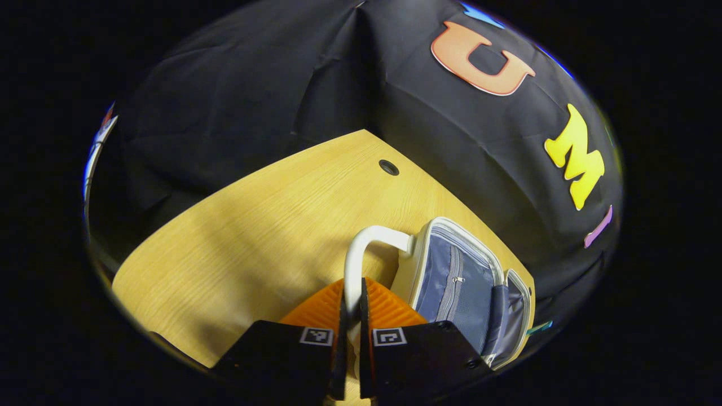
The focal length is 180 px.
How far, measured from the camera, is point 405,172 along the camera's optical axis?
39.8cm

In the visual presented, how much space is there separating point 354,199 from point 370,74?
401mm

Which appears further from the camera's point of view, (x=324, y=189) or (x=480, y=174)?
(x=480, y=174)

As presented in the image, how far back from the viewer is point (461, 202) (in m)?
0.48

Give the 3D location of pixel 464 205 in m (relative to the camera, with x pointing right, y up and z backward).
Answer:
(0.317, -0.001, -0.479)

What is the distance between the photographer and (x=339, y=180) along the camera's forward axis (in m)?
0.26

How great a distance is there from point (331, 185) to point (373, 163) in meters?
0.13

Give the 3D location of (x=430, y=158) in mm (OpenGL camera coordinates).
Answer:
(192, 144, -448)

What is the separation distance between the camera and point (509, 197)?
40.3cm

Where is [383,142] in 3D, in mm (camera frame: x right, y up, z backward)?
(62, 188, -447)

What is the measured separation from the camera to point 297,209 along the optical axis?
197 mm

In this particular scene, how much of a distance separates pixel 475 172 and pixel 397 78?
13.99 inches

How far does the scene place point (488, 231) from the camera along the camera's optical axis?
473 mm

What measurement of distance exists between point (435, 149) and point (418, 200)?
19.6 centimetres

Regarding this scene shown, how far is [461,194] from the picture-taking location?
46.9 centimetres

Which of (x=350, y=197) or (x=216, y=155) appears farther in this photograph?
(x=216, y=155)

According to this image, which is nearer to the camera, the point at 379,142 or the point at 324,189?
the point at 324,189

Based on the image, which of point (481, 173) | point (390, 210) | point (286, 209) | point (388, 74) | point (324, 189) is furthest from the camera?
point (481, 173)

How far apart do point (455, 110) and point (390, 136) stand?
0.20m

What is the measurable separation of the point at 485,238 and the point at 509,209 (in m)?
0.14

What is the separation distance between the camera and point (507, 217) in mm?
438

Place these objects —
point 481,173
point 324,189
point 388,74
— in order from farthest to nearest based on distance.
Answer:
point 481,173, point 388,74, point 324,189

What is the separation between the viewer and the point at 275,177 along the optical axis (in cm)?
20.8
